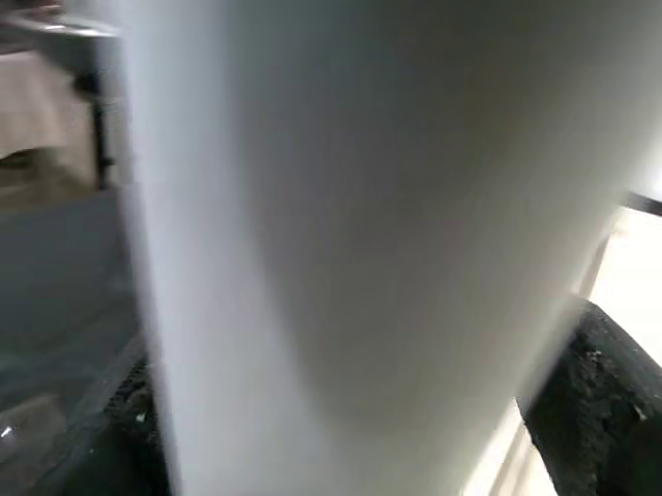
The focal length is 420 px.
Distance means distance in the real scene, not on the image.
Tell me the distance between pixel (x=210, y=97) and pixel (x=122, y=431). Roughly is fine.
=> ~4 centimetres
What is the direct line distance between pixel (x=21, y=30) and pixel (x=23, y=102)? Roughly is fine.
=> ~15 centimetres
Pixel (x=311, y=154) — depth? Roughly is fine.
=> ~5 centimetres
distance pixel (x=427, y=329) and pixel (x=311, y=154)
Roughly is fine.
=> ~3 centimetres
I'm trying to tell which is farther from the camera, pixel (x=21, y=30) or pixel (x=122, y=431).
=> Pixel (x=21, y=30)
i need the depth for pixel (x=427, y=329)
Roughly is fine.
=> ~5 centimetres
